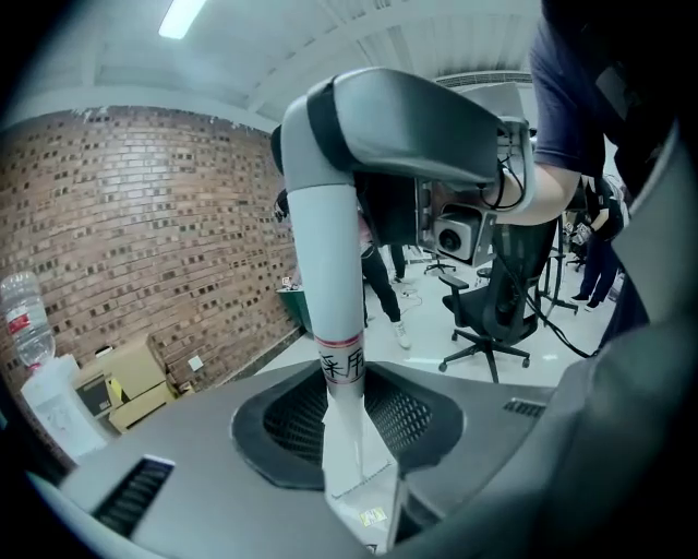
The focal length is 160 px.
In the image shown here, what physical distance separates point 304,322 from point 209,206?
1.373m

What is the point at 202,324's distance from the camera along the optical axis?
3.270 ft

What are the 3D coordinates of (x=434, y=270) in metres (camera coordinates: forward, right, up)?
(3.260, 1.951, 0.053)

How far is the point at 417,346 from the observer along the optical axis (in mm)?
1308

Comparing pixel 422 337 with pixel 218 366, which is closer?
pixel 218 366

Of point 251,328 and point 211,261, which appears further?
point 251,328

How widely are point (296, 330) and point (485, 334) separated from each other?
5.845 feet

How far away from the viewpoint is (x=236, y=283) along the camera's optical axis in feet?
4.219

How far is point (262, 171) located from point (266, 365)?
6.686 ft

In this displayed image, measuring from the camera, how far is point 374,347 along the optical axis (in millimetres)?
1435

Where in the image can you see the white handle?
(333, 284)

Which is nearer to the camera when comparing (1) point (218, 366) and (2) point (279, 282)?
(1) point (218, 366)

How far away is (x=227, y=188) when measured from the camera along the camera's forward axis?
3.971 feet

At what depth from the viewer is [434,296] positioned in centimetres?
217.6

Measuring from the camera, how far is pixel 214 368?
1.006m

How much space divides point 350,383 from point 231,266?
1.525m

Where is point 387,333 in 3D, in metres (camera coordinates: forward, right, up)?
(1.600, 0.453, -0.627)

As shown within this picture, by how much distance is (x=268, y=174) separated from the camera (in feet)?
5.297
